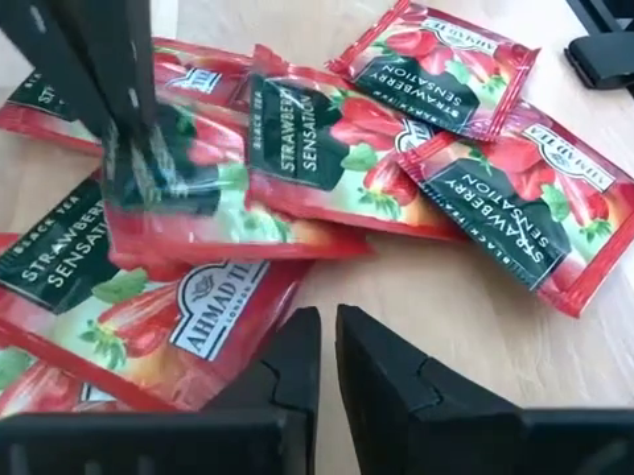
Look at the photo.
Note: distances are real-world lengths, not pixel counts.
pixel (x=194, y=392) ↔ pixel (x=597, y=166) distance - 14.8 cm.
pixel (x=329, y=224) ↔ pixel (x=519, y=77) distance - 10.6 cm.
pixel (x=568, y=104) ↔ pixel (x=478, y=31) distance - 4.8 cm.
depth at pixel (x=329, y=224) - 12.5 cm.
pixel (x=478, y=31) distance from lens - 18.6 cm.
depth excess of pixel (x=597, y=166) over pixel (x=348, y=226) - 2.4 cm.
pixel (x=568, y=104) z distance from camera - 17.8 cm.
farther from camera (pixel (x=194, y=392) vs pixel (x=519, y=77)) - Pixel (x=519, y=77).
